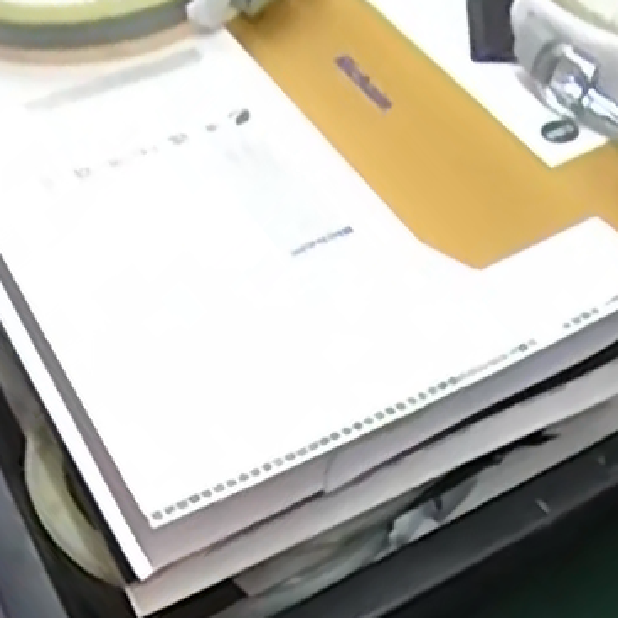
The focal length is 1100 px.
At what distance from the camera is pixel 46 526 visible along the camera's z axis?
334mm

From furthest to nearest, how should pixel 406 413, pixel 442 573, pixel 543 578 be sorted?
pixel 543 578, pixel 442 573, pixel 406 413

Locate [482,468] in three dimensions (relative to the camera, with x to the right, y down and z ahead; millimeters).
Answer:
(53, 49, 331)

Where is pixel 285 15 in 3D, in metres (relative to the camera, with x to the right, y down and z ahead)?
(-0.008, -0.102, 0.391)

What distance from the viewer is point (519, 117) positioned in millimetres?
339

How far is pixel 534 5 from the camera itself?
0.344 m

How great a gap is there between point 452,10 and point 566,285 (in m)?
0.136

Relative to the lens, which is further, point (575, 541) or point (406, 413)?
point (575, 541)

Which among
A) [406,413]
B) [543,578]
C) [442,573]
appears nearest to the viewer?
[406,413]

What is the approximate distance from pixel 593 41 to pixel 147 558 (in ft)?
0.666

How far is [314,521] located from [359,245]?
7.8 centimetres

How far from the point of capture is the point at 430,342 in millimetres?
285

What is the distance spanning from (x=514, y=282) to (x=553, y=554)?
0.124 metres

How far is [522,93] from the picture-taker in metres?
0.349

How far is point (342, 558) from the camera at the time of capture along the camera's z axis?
31.7 cm

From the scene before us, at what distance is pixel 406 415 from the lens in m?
0.265

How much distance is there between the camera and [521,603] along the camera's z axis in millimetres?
367

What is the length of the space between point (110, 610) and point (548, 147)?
7.90 inches

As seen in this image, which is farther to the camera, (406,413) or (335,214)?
(335,214)

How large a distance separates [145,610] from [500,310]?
119 mm

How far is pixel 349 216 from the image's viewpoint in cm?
31.3

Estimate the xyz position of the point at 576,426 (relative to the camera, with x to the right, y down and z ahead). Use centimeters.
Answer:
(8.4, 3.7, 33.6)
